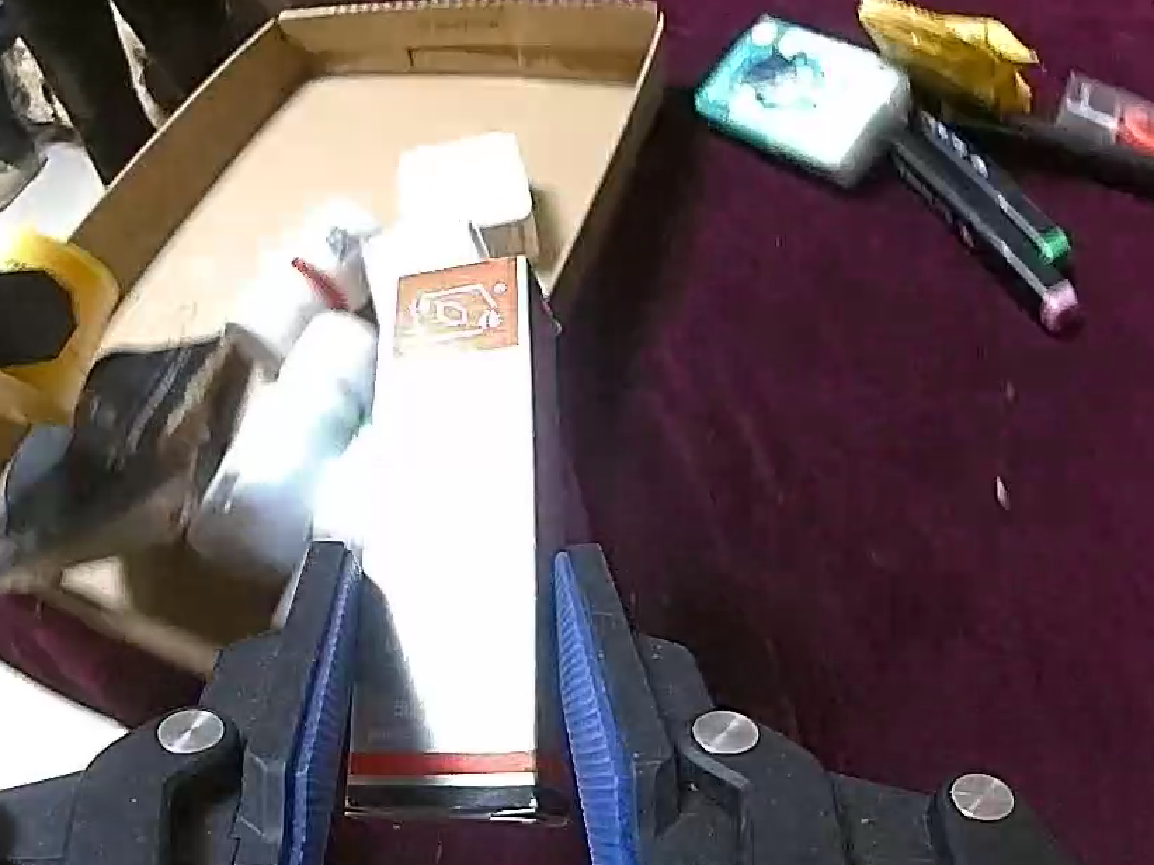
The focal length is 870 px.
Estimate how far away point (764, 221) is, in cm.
29.5
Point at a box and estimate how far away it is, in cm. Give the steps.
Location: (463, 541)
Endpoints: (370, 526), (559, 542)
Apparent span = √((559 − 370)² + (542 − 526)²) = 190 px
Actual span ≈ 2.8 cm
Distance from the camera = focal length × actual span ÷ apparent span = 870 × 2.8 ÷ 190 = 12.8 cm
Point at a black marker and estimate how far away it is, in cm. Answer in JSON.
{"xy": [939, 180], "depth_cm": 26.6}
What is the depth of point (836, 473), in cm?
22.5
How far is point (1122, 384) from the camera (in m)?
0.208
